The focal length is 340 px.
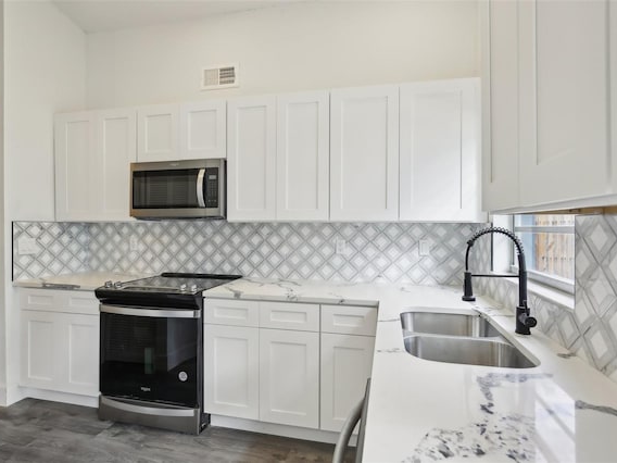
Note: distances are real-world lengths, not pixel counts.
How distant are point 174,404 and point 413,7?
322cm

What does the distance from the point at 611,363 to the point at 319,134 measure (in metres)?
1.85

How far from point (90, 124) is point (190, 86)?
844 millimetres

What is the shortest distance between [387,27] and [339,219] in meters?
1.53

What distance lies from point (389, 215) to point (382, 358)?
124cm

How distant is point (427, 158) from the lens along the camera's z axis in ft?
6.94

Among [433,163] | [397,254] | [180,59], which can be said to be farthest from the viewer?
[180,59]

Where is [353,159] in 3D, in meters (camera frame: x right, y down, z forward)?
(0.30, -0.48, 2.22)

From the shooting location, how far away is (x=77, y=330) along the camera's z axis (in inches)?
96.8

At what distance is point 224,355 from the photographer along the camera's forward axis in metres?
2.16

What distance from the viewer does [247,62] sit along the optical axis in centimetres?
280

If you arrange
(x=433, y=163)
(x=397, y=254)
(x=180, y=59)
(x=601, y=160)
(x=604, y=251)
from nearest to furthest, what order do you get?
(x=601, y=160) → (x=604, y=251) → (x=433, y=163) → (x=397, y=254) → (x=180, y=59)

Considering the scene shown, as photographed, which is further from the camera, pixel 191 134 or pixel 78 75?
pixel 78 75

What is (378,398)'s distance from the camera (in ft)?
2.66

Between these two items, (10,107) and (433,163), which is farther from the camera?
(10,107)

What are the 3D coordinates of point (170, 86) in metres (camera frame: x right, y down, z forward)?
(-1.20, -1.26, 2.97)

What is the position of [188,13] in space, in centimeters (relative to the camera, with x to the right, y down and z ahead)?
(-100, -182, 285)

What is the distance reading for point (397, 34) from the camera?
2.52 m

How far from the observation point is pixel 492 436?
2.18 ft

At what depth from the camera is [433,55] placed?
2458mm

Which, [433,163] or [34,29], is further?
[34,29]

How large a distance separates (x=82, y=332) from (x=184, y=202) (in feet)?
3.85

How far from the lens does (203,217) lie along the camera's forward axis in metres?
2.43
